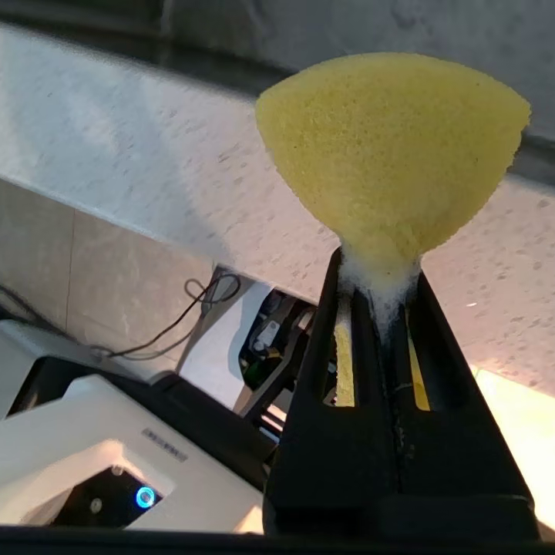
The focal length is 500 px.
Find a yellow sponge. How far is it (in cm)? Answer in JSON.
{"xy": [390, 128], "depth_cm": 9.4}
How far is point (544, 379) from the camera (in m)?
0.27
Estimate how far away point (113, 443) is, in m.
0.37
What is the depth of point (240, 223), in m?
0.30
